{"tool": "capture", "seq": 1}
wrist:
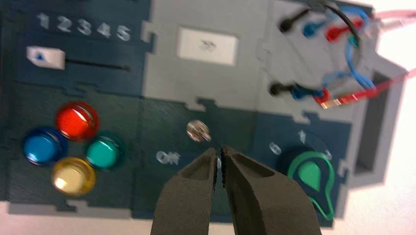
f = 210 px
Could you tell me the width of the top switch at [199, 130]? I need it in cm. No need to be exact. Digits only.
2
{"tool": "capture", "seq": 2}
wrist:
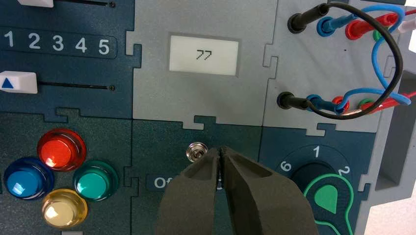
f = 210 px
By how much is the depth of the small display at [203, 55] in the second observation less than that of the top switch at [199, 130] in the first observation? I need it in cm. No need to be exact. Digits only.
3
